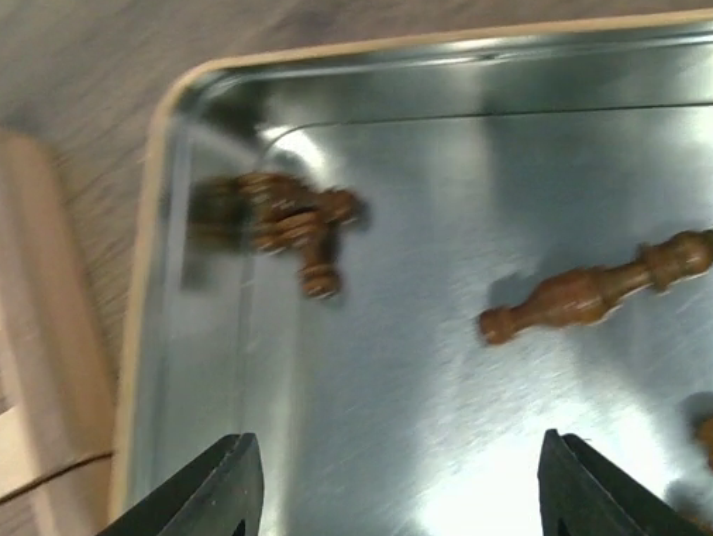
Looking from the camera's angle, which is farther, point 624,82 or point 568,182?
point 568,182

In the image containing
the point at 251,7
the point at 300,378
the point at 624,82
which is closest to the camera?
the point at 624,82

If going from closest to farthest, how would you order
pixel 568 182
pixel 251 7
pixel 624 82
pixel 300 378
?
pixel 624 82 → pixel 568 182 → pixel 300 378 → pixel 251 7

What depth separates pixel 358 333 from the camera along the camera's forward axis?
18.5 cm

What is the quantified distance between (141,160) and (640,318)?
196 mm

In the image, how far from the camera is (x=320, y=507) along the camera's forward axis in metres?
0.183

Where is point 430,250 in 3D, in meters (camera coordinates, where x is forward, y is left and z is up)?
(0.179, -0.024, 0.006)

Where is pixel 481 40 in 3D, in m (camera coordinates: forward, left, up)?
(0.125, -0.029, 0.053)

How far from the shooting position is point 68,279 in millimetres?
226

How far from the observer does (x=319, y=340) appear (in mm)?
189

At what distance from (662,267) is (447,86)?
3.01 inches

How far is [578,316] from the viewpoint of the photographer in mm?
145

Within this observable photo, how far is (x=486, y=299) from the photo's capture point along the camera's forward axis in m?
0.171

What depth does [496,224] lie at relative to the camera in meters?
0.172

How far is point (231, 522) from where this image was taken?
0.080 m

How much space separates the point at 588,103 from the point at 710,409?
0.094 m

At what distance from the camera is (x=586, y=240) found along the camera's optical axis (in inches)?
6.35

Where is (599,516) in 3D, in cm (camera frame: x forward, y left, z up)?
(6.6, -3.0, -3.1)

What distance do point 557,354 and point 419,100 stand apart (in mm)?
87

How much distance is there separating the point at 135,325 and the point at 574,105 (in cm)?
14.1

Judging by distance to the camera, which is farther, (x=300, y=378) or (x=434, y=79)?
(x=300, y=378)

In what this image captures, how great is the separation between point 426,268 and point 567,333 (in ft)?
0.158

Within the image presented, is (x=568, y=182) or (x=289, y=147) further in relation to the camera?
(x=289, y=147)
